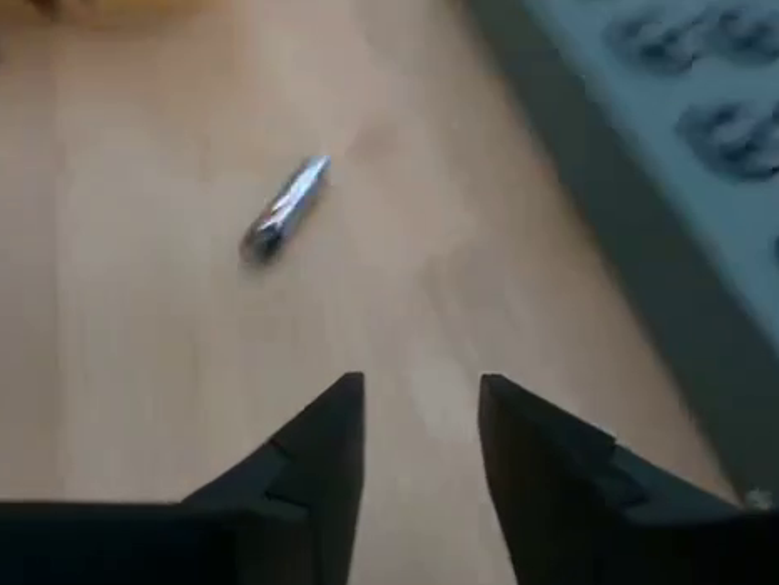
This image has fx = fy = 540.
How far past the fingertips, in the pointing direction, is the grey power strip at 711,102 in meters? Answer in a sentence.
The axial distance from the jaws to the grey power strip at 711,102 is 0.093 metres.
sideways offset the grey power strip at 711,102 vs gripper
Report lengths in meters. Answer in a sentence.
Measured left/right from the fingertips, the grey power strip at 711,102 sits 0.100 metres right.
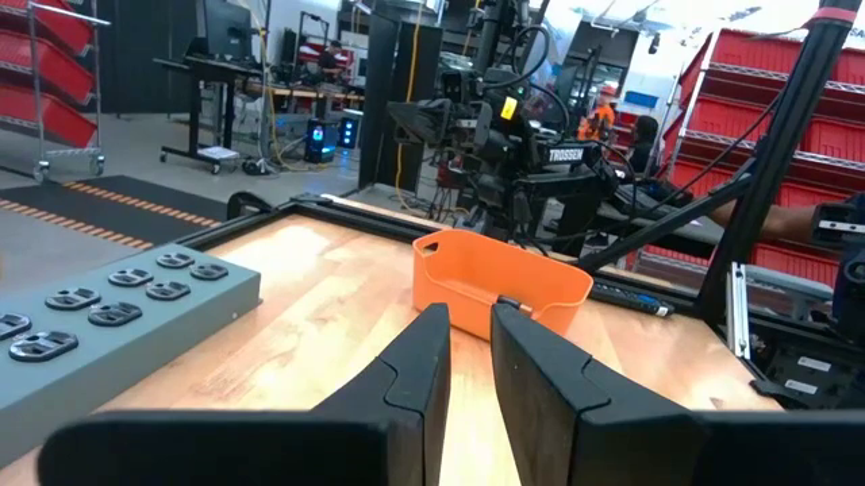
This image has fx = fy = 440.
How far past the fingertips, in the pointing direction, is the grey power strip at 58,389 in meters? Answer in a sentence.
The axial distance from the jaws to the grey power strip at 58,389 is 0.121 metres.
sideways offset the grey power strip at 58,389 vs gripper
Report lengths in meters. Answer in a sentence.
Measured left/right from the fingertips, the grey power strip at 58,389 sits 0.240 metres left.
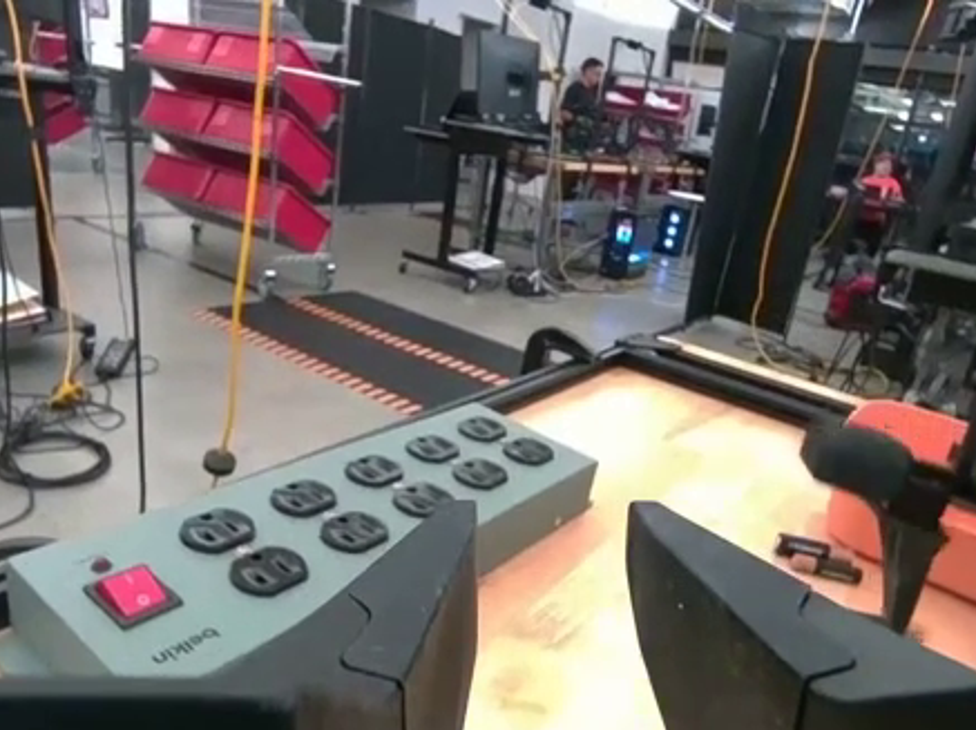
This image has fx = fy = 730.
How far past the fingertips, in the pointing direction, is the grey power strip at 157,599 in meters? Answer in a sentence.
The axial distance from the jaws to the grey power strip at 157,599 is 0.147 metres.
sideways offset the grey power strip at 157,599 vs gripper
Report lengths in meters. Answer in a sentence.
Measured left/right from the fingertips, the grey power strip at 157,599 sits 0.147 metres left.
